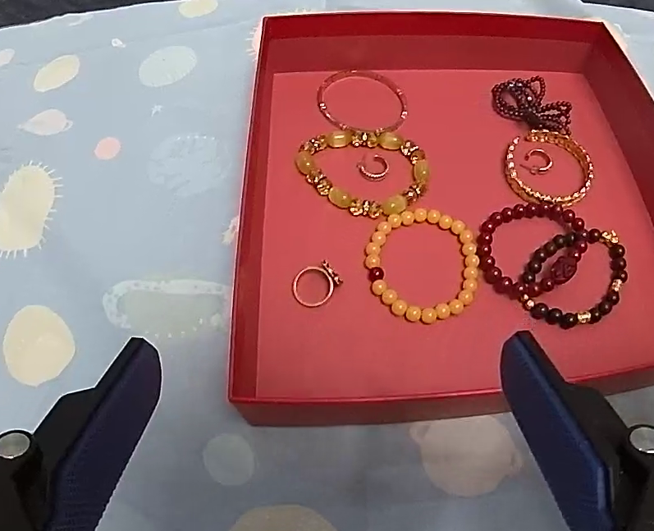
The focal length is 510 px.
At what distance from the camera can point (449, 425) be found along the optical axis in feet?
0.72

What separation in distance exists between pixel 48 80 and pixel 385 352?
0.33 metres

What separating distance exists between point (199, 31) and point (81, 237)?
199mm

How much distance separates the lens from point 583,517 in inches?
2.90

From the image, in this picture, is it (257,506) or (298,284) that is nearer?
(257,506)

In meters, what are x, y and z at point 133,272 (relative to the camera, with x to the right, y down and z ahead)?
(-0.104, 0.006, 0.260)

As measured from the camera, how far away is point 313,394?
0.23 meters

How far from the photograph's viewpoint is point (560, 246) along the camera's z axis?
0.26m

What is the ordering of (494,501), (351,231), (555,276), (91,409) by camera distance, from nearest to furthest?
(91,409), (494,501), (555,276), (351,231)

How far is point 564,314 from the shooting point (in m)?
0.24

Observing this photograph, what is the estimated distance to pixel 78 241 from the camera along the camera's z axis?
0.882 ft

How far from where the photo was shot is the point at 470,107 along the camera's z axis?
31.2 cm

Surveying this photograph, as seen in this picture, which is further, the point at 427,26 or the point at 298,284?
the point at 427,26

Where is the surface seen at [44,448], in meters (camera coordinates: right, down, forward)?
(-0.051, 0.035, 0.078)

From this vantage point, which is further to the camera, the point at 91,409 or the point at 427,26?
the point at 427,26

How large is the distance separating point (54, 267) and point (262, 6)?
0.877 ft

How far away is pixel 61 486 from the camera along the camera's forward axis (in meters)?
0.07

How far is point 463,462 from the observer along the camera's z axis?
0.21m

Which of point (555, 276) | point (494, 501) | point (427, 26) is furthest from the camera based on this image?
point (427, 26)

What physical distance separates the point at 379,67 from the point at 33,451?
1.040 feet

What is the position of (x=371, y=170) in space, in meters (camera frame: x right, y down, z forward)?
(0.026, -0.055, 0.290)

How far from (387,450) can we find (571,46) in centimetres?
29.4

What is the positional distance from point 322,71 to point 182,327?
19.8 centimetres
